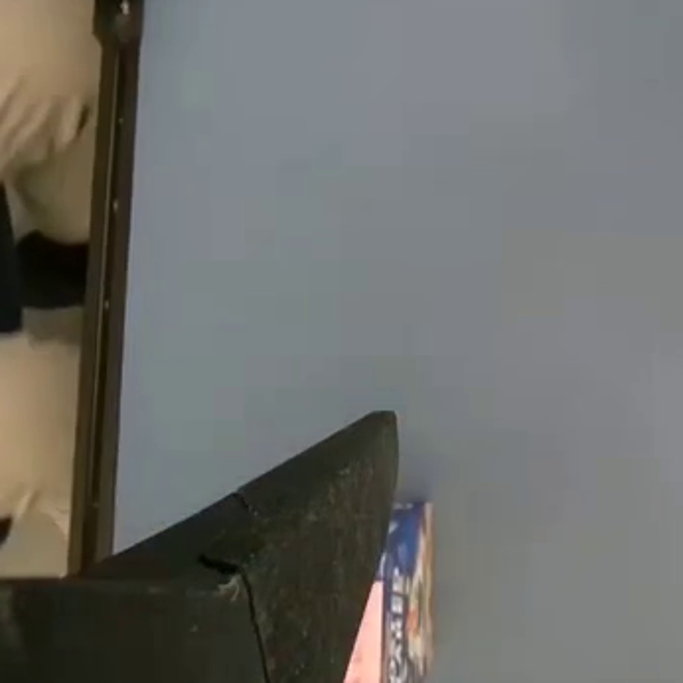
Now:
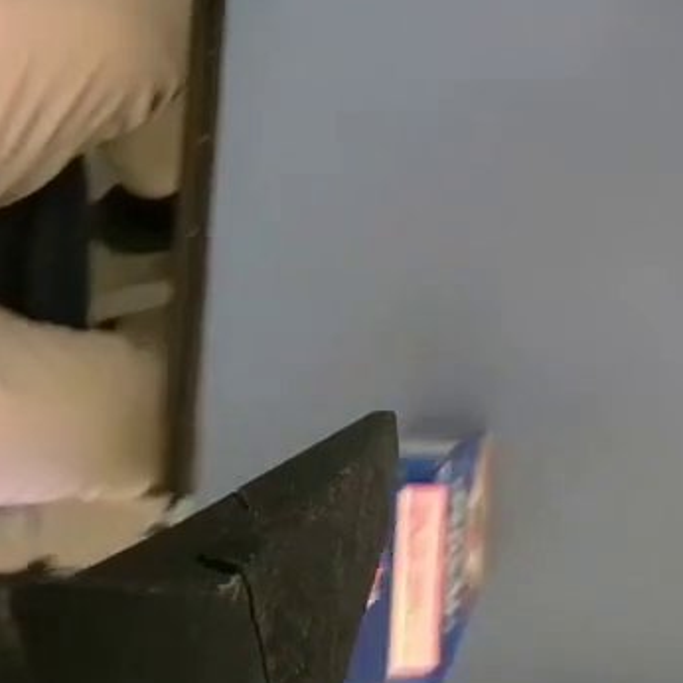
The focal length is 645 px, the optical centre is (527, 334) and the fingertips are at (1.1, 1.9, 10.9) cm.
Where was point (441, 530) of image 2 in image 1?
[383, 619]
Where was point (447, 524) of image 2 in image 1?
[389, 612]
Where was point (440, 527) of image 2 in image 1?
[382, 617]
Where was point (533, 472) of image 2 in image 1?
[477, 545]
